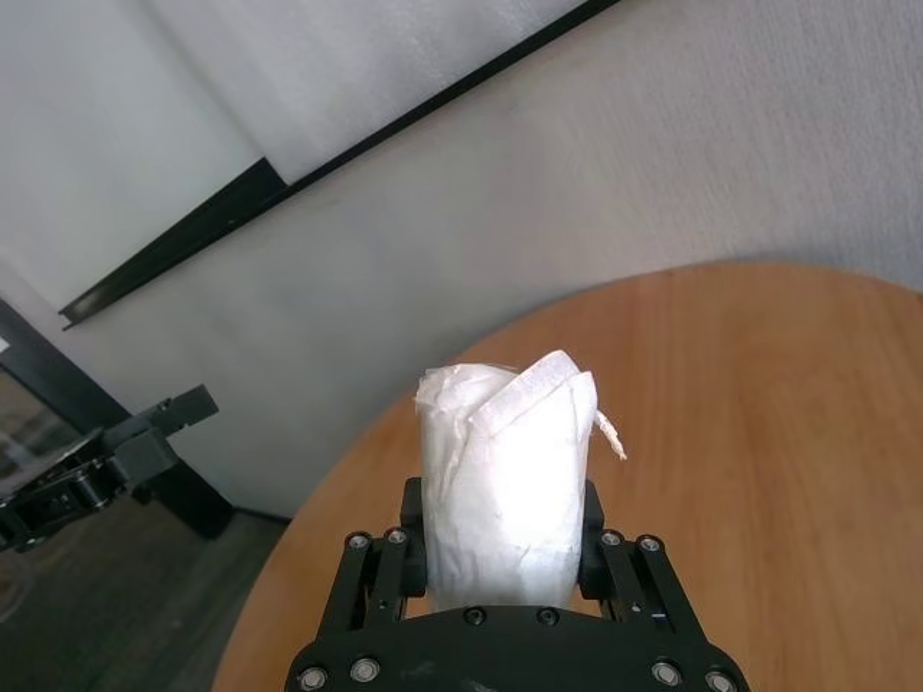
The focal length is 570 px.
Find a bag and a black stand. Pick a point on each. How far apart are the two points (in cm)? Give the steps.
Bag: at (505, 477), depth ≈ 12.8 cm
Black stand: at (101, 462), depth ≈ 28.6 cm
Difference in the image plane ≈ 19.4 cm
Depth difference = 28.6 - 12.8 = 15.8 cm
Straight-line distance = sqrt(difference in the image plane^2 + depth difference^2) = sqrt(19.4^2 + 15.8^2) = 25.0 cm
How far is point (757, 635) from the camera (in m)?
0.265
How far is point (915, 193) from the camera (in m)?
0.410
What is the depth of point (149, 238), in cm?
104.3
